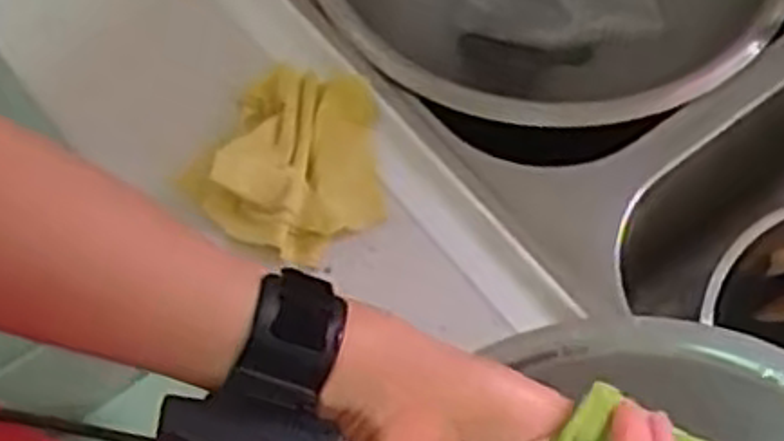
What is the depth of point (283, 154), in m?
0.63
